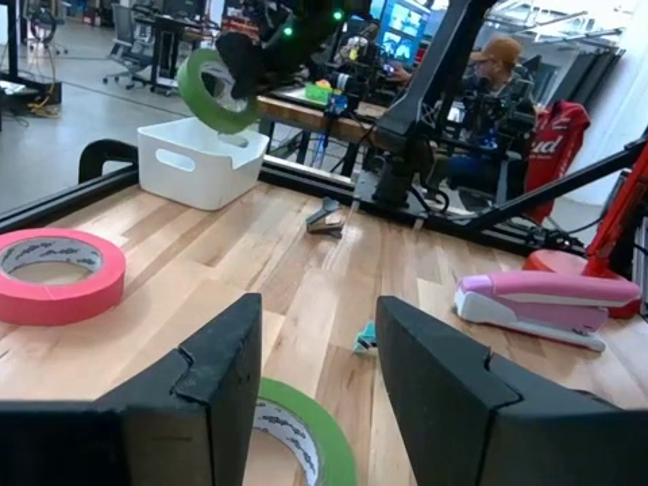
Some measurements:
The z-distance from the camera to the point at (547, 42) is 360.7 cm.
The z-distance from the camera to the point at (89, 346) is 31.1 cm.
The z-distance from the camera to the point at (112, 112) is 399.0 cm.
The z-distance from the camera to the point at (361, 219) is 73.8 cm.
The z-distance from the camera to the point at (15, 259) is 36.5 cm.
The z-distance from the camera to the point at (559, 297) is 48.6 cm.
